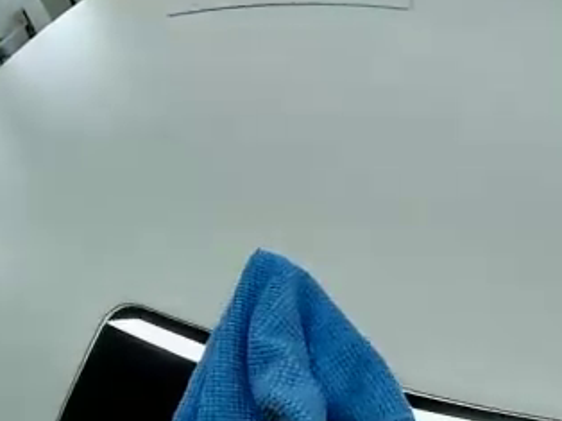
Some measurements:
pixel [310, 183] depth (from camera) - 20 centimeters
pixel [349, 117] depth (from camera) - 23 centimeters
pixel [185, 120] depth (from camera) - 26 centimeters
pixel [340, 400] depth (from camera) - 10 centimeters
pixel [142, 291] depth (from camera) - 17 centimeters
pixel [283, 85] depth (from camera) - 26 centimeters
